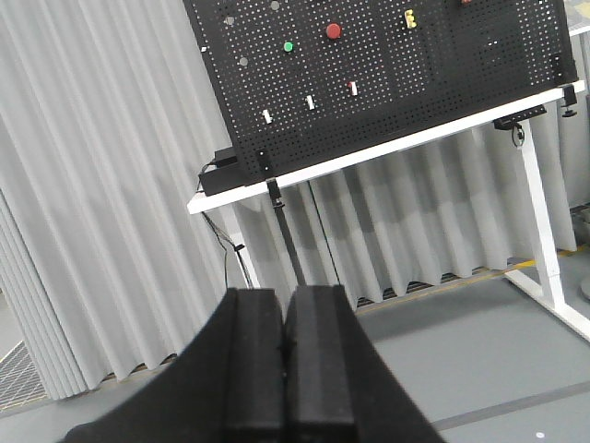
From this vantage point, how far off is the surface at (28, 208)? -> 196.6 centimetres
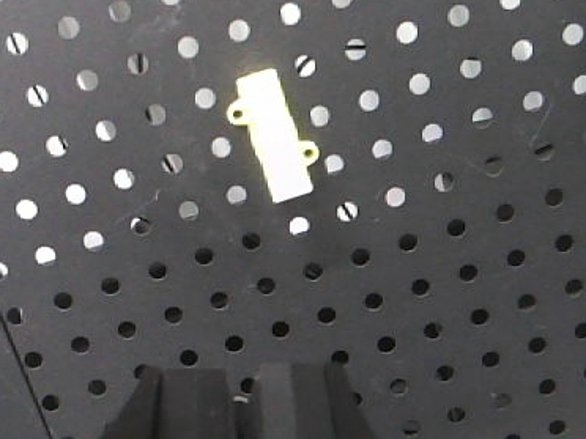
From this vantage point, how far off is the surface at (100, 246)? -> 23.7 centimetres
